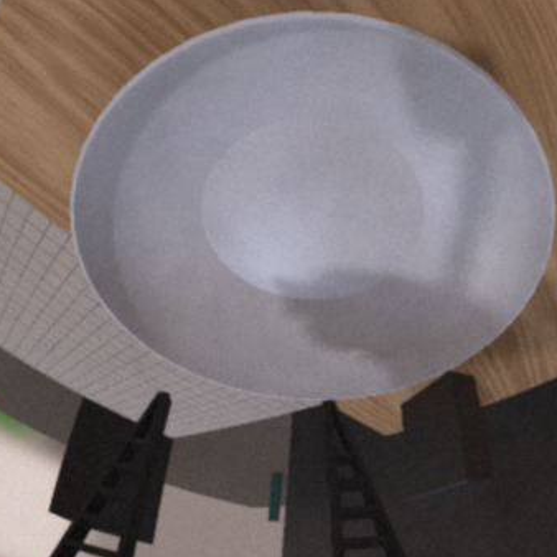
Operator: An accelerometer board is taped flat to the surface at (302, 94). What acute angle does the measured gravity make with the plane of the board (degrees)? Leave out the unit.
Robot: 64
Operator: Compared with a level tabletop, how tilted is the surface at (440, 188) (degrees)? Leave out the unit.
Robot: 25
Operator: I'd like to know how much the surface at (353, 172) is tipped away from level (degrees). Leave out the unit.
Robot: 0
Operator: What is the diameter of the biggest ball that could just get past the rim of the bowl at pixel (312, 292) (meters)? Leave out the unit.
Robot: 0.214
